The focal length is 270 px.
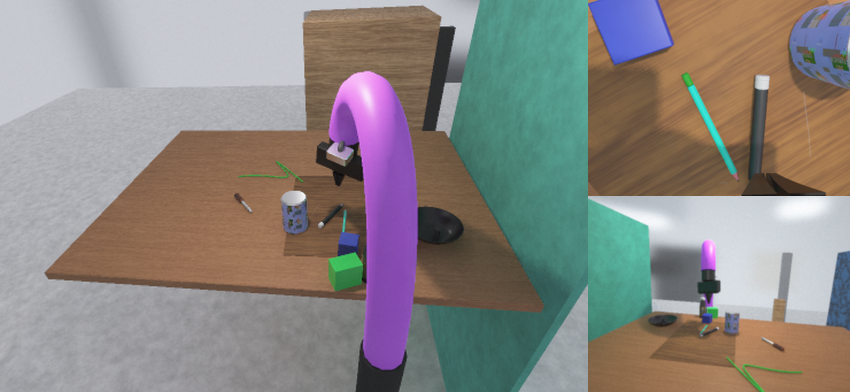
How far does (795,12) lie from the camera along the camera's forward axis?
275 millimetres

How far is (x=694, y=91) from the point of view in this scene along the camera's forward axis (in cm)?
27.2

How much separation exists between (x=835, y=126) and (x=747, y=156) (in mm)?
108

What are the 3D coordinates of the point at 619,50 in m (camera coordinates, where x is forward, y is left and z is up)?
(0.215, 0.078, 0.038)

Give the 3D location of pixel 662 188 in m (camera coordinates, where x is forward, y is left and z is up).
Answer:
(0.298, 0.062, -0.099)

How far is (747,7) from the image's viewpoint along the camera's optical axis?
268 mm

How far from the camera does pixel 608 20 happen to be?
20.9 cm

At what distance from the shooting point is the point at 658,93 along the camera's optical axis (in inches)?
10.82

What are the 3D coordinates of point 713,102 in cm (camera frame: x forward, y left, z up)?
(28.5, 0.6, -0.5)

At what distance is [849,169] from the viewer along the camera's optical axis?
326 millimetres

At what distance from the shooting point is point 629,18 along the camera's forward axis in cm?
21.1

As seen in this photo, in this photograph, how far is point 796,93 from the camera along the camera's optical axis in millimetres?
295

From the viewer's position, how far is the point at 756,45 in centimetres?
27.7

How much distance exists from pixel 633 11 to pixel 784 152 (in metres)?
0.22
